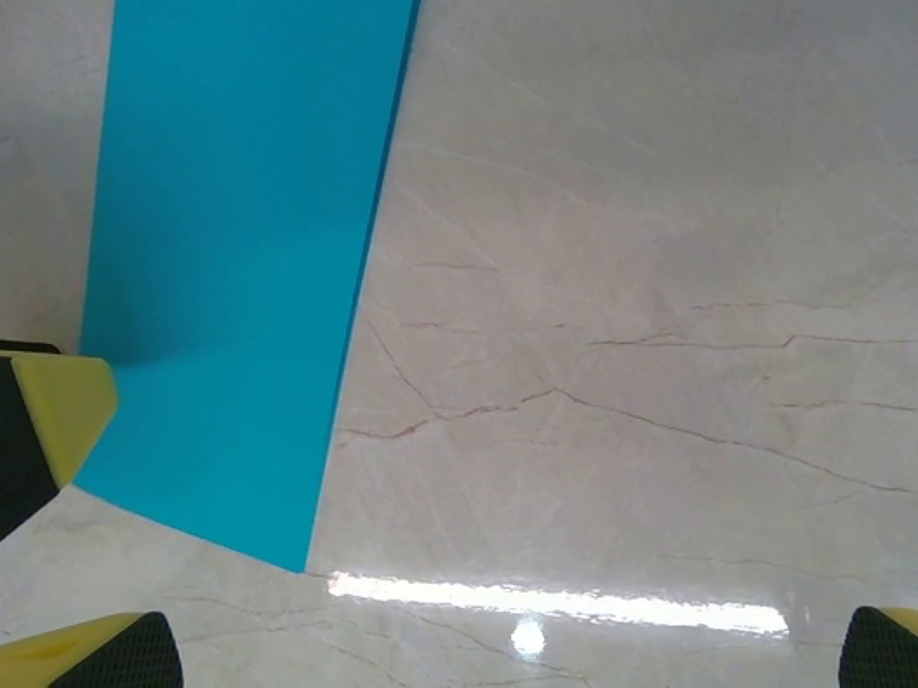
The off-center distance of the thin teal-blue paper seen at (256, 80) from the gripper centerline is 2.8 inches to the left.
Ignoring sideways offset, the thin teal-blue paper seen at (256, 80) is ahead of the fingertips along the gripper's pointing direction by 5.7 inches.
